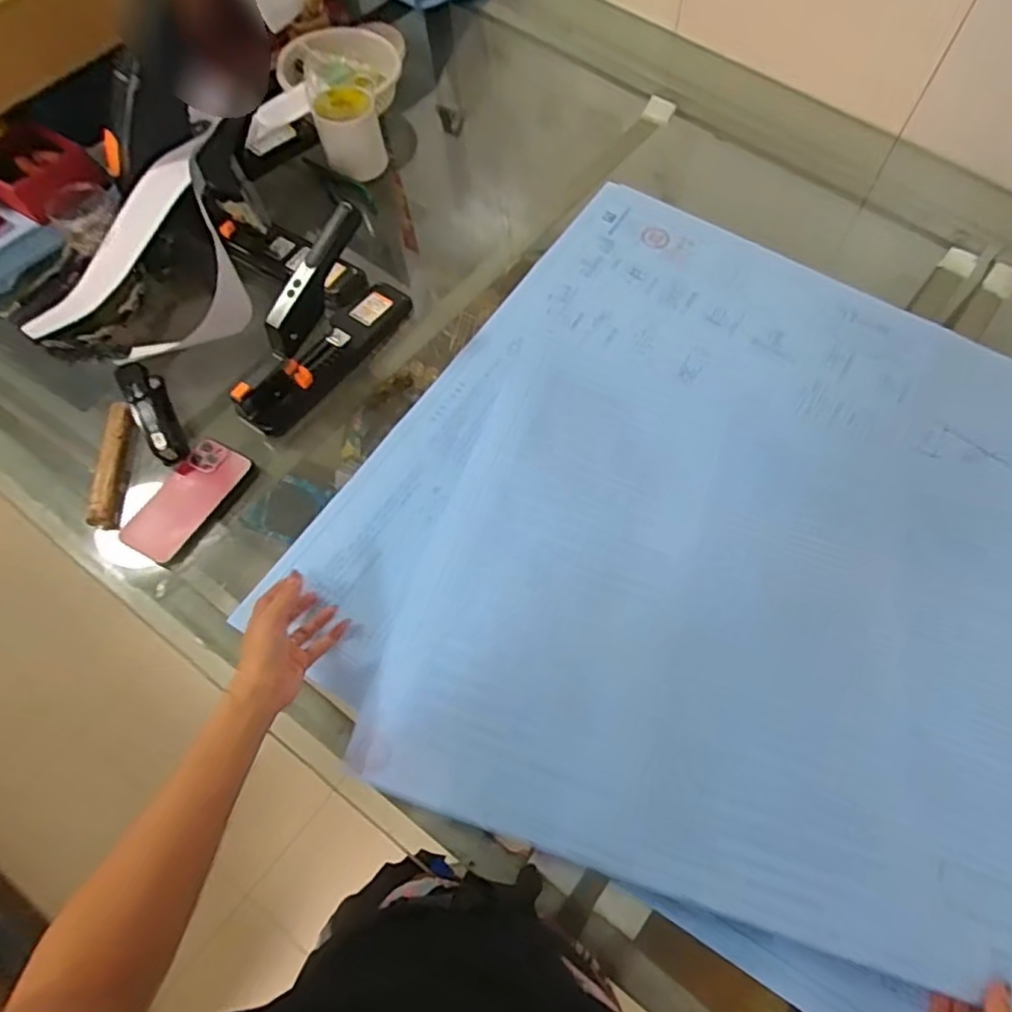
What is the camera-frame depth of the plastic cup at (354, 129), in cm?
92.3
